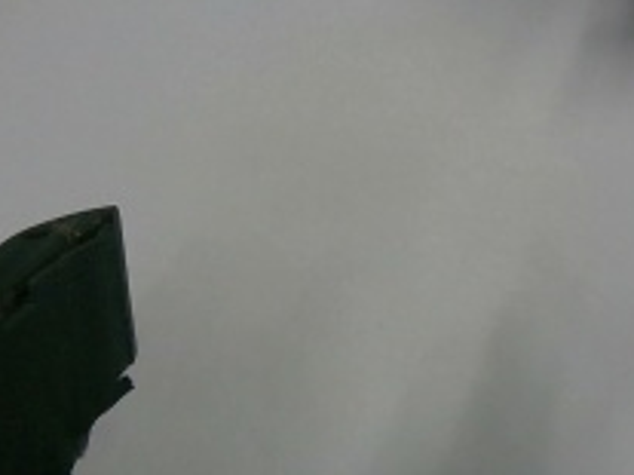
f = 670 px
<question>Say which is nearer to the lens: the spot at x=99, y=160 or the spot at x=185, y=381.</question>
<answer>The spot at x=185, y=381</answer>
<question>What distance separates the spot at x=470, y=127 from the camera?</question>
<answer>0.232 m</answer>
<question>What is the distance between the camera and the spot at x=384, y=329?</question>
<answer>0.185 m</answer>
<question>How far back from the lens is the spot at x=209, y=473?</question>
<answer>0.162 m</answer>
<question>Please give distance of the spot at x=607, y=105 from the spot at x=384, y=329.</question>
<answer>0.132 m</answer>
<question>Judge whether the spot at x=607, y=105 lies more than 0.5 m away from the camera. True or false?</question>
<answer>False</answer>
